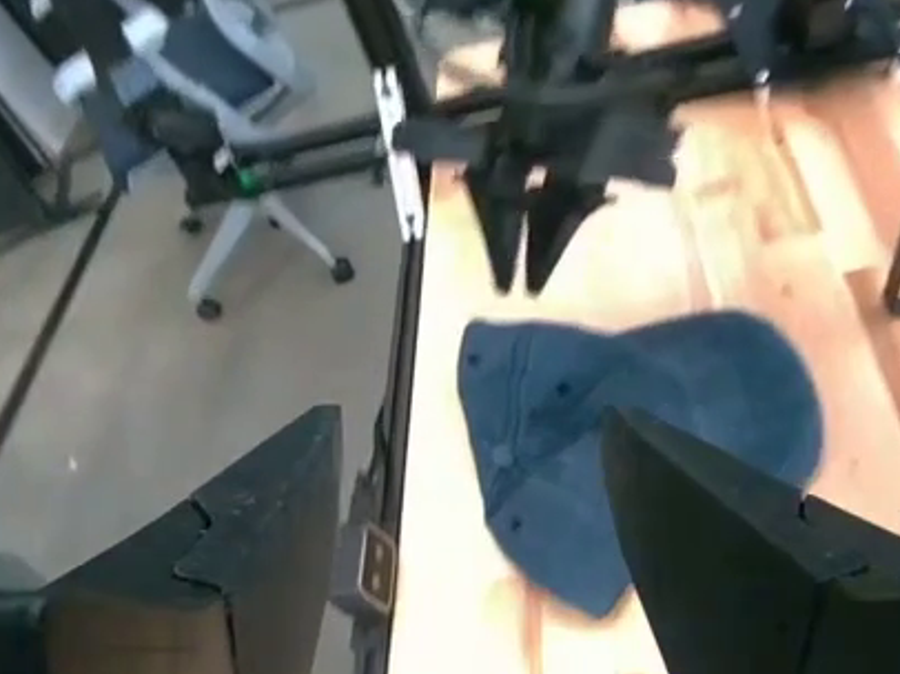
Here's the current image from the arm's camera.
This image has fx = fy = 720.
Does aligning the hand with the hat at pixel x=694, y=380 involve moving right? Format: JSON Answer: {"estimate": true}
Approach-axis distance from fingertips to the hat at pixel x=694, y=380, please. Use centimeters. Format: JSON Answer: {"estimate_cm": 30.7}
